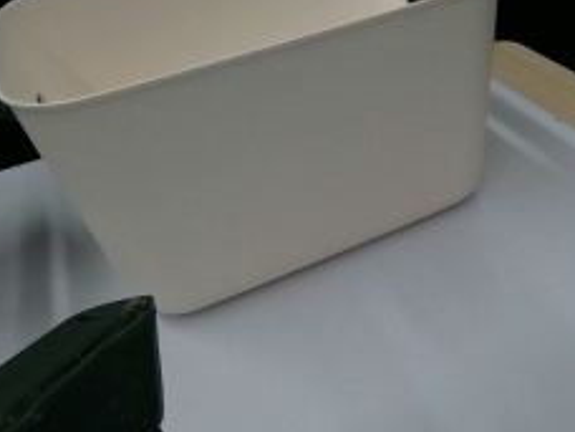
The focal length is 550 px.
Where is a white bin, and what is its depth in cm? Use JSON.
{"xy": [248, 104], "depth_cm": 25.7}
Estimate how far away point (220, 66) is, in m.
0.239
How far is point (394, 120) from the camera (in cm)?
30.2
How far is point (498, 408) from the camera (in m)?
0.272
